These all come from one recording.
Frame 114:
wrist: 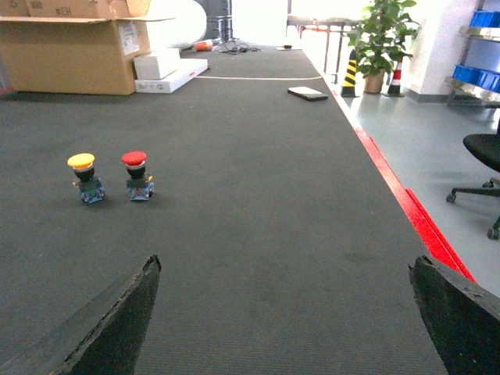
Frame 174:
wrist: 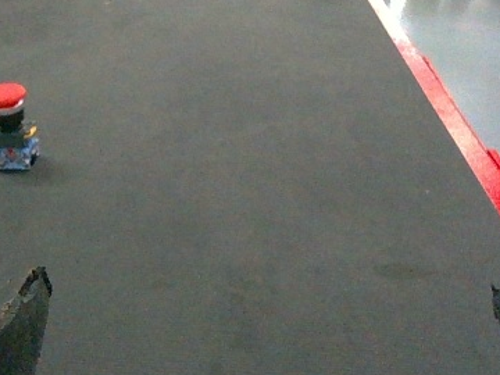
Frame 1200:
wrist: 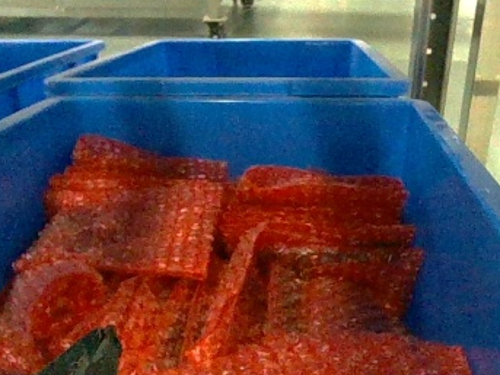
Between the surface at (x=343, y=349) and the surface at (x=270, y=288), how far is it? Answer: Straight line: 4.5 inches.
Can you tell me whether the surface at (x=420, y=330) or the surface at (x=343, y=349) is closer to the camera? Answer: The surface at (x=343, y=349), by the look of it.
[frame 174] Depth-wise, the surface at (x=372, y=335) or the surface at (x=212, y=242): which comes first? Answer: The surface at (x=372, y=335) is the nearer one.
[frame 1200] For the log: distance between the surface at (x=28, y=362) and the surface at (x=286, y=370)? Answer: It comes to 5.2 inches.
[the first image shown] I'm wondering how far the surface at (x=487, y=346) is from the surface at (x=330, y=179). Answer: That's roughly 22.1 inches.
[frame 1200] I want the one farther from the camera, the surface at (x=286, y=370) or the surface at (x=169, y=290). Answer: It's the surface at (x=169, y=290).
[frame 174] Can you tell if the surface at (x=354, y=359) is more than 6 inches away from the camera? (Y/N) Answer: Y
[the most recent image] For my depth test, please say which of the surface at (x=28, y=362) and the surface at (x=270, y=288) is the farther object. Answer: The surface at (x=270, y=288) is the more distant one.
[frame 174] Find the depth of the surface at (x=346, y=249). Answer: 17.8 inches from the camera.
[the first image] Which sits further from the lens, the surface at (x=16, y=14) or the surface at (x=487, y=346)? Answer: I think the surface at (x=16, y=14).
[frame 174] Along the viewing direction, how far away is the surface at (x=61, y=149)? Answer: The camera is 22.2 inches from the surface at (x=61, y=149).
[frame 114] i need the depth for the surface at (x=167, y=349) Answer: Depth: 12.2 inches.
